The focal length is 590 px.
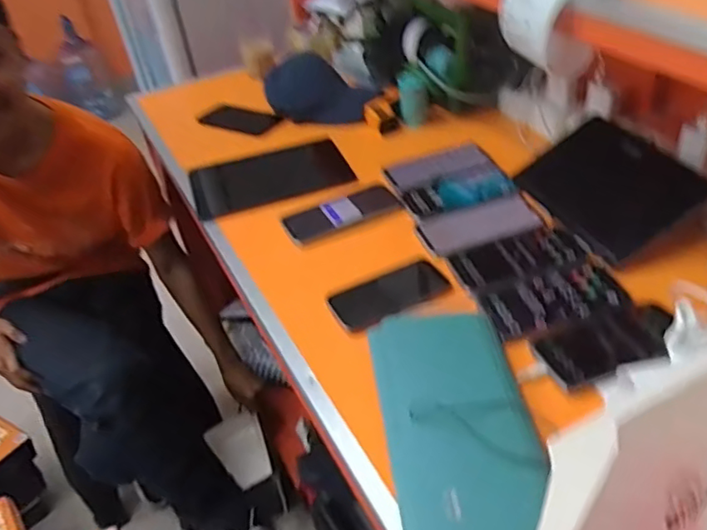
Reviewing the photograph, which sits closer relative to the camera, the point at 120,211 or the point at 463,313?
the point at 463,313

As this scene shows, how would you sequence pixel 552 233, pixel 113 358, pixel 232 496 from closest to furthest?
pixel 552 233
pixel 113 358
pixel 232 496

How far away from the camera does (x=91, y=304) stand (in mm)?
1240

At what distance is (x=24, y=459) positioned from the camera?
4.565ft

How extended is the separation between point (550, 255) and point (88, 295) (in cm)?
92.5

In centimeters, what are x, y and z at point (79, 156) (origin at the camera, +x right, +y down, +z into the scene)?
(-48.0, -19.2, 106.7)

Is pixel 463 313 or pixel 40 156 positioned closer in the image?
pixel 463 313

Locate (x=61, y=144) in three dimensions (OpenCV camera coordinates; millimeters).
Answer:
(-492, -204, 1025)

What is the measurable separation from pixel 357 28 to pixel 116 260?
27.30 inches

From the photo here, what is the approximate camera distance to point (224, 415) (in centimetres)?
147.8

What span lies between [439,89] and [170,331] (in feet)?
2.592

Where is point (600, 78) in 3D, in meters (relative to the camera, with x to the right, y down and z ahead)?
(0.379, -0.286, 0.893)

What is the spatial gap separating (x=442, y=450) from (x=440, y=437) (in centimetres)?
1.2

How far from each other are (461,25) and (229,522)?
0.963 m

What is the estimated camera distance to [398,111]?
107.0cm

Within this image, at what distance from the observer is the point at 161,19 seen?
4.456 ft

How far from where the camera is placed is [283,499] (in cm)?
136.1

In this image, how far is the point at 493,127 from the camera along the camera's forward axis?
105.2 cm

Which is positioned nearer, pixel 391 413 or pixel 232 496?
pixel 391 413

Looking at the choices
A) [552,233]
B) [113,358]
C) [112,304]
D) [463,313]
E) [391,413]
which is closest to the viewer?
[391,413]

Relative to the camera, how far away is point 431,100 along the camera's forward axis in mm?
1064

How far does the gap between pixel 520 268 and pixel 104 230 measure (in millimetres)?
830

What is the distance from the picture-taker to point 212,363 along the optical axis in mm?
1414
